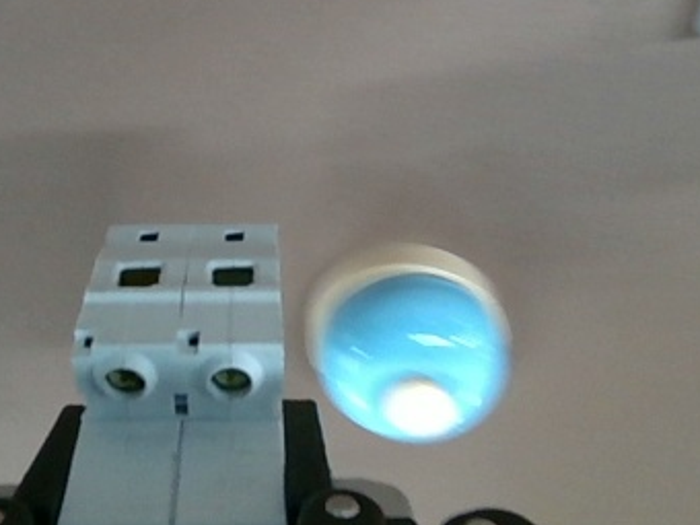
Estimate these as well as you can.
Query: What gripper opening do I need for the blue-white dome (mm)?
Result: 65
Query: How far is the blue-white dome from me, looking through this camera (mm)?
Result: 242
